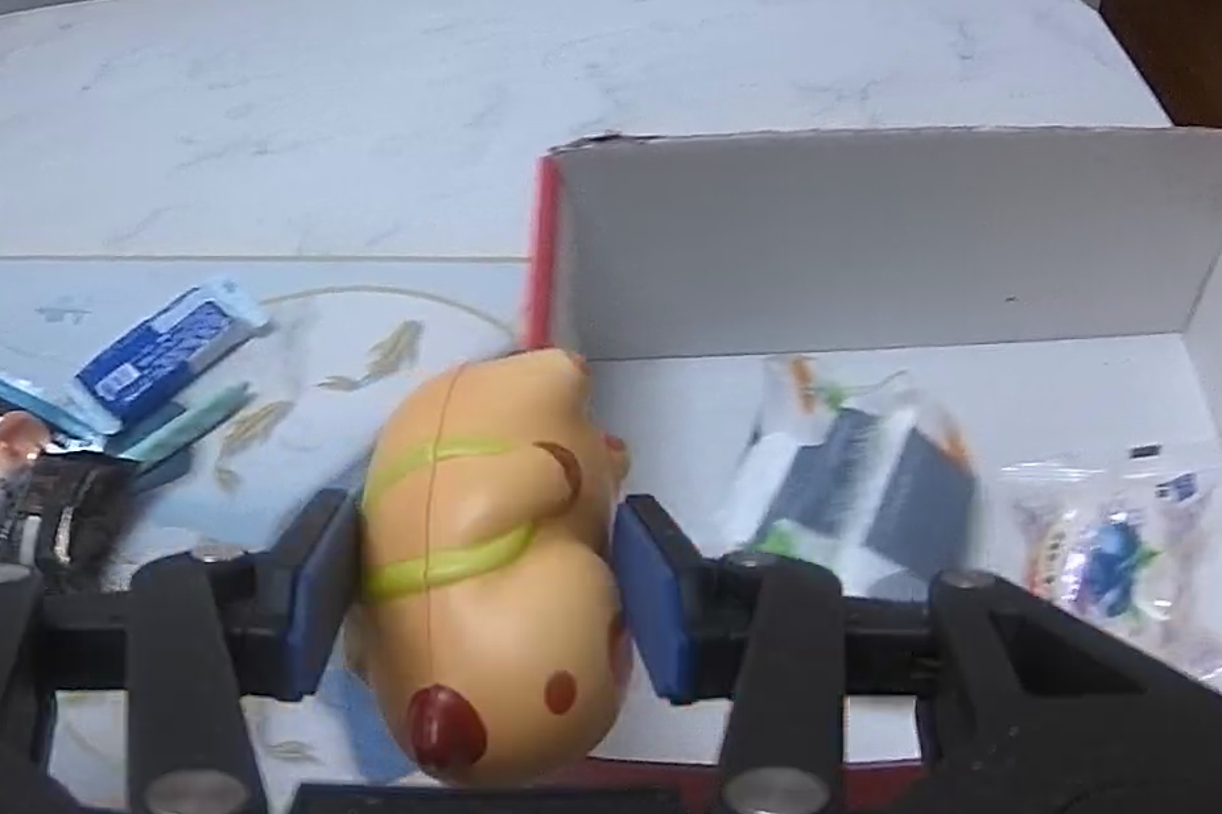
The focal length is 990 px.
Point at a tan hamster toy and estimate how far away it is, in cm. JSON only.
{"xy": [494, 636], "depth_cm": 12.3}
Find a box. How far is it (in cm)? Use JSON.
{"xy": [1088, 290], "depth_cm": 34.6}
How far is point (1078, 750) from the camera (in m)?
0.05
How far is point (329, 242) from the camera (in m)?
0.49
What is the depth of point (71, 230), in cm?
53.8
